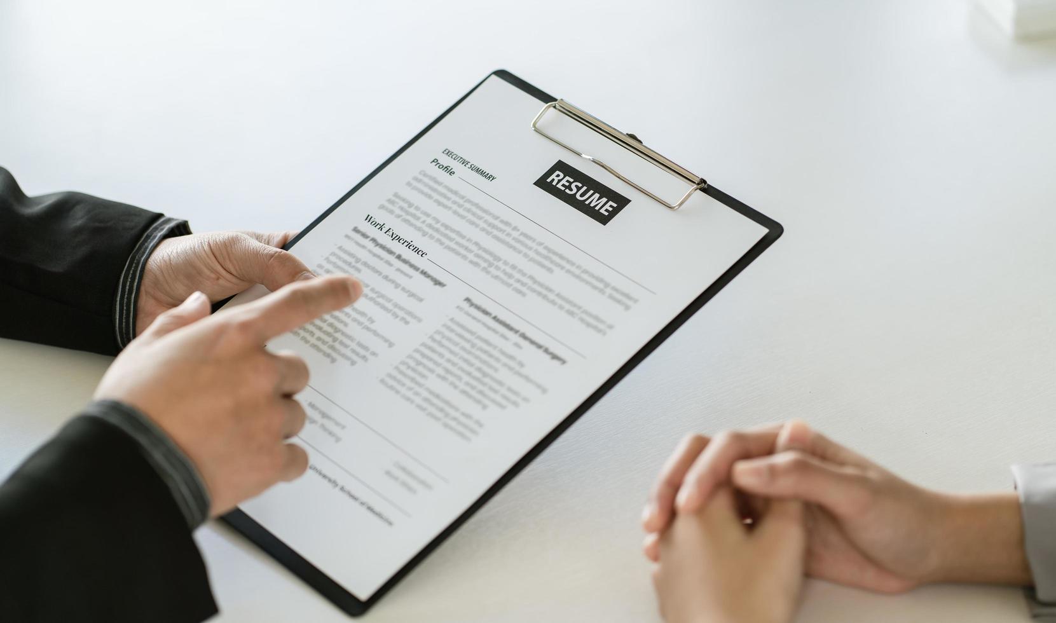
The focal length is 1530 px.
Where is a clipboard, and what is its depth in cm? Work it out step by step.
Pixel: (610, 383)
Edge pixels: (311, 585), (661, 158)
Apparent span = sqrt((661 - 311)^2 + (585 - 158)^2) = 552 px
Actual span ≈ 29.0 cm
Distance from the camera = focal length * actual span / apparent span = 1530 * 29.0 / 552 = 80.4 cm
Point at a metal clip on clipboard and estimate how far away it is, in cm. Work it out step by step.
Pixel: (624, 143)
Edge pixels: (544, 108), (696, 190)
Apparent span = sqrt((696 - 544)^2 + (190 - 108)^2) = 173 px
Actual span ≈ 10.1 cm
Distance from the camera = focal length * actual span / apparent span = 1530 * 10.1 / 173 = 89.3 cm
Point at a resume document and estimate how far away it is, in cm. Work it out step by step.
Pixel: (475, 325)
Edge pixels: (285, 541), (619, 148)
Apparent span = sqrt((619 - 285)^2 + (541 - 148)^2) = 516 px
Actual span ≈ 27.8 cm
Distance from the camera = focal length * actual span / apparent span = 1530 * 27.8 / 516 = 82.4 cm
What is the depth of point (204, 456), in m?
0.710
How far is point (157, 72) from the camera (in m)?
1.065
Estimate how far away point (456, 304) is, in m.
0.829
